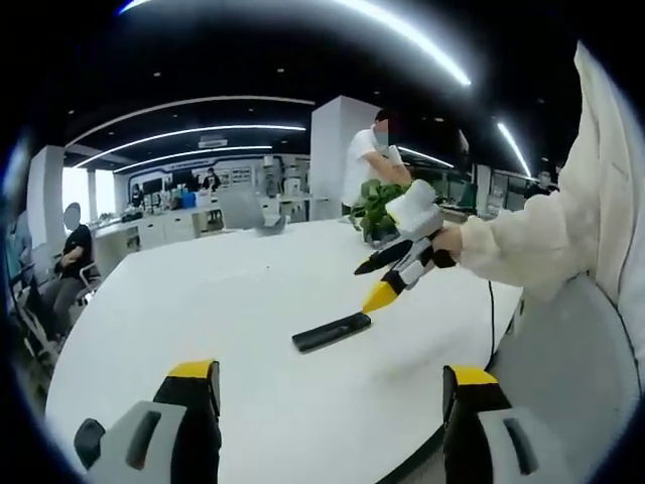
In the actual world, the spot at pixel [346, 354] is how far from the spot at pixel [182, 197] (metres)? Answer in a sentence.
distance from the spot at pixel [346, 354] to the spot at pixel [182, 197] is roughly 3.219 metres
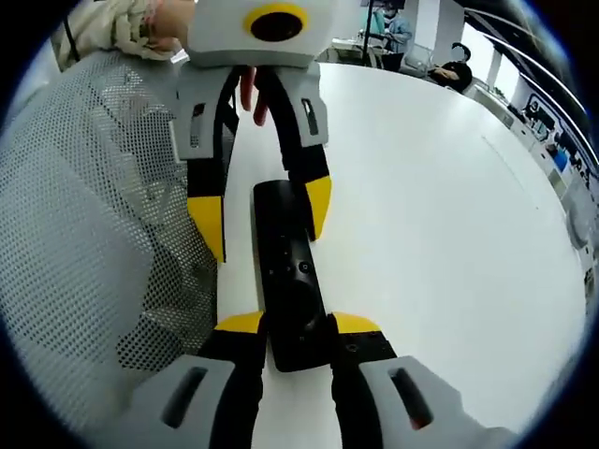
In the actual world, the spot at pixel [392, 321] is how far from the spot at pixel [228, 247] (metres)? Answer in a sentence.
distance from the spot at pixel [392, 321] to the spot at pixel [228, 247] is roughly 0.144 metres
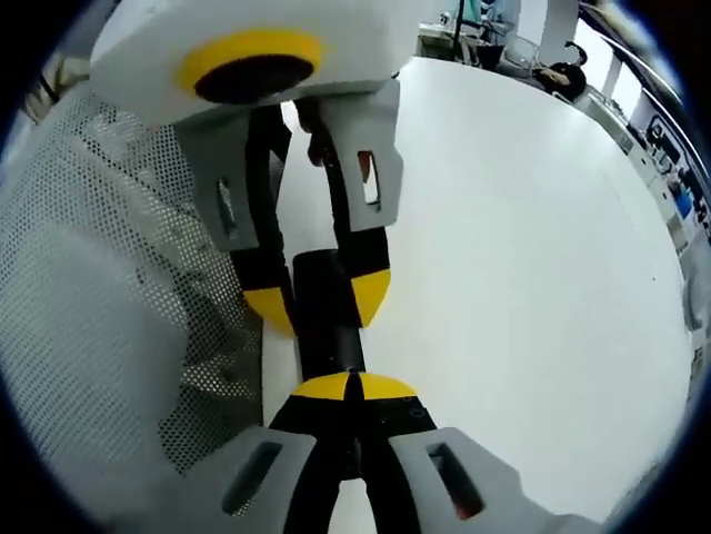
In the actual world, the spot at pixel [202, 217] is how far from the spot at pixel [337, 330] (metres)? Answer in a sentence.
distance from the spot at pixel [202, 217] to the spot at pixel [337, 330] is roughly 0.099 metres
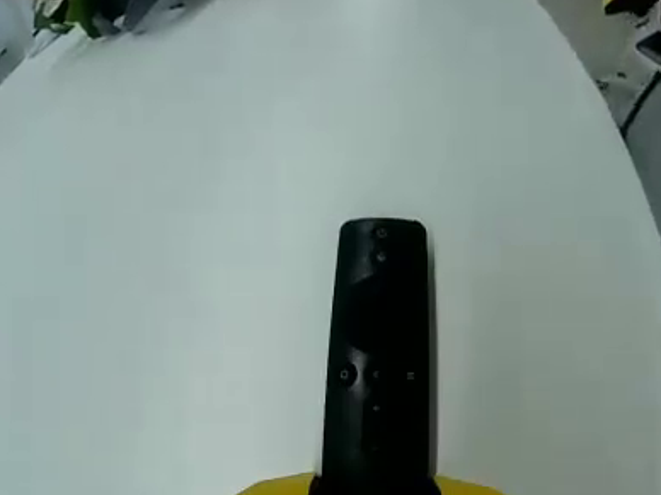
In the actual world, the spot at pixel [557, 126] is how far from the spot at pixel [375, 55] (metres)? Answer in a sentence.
distance from the spot at pixel [557, 126] to the spot at pixel [375, 55] is roughly 0.142 metres
